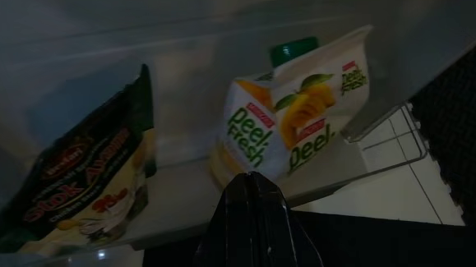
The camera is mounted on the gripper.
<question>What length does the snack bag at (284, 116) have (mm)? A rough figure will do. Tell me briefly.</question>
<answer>122 mm.</answer>
